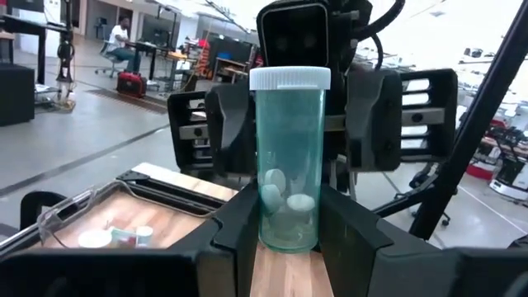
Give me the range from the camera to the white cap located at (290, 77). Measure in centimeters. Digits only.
8.4
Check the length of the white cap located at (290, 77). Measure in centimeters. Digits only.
2.7
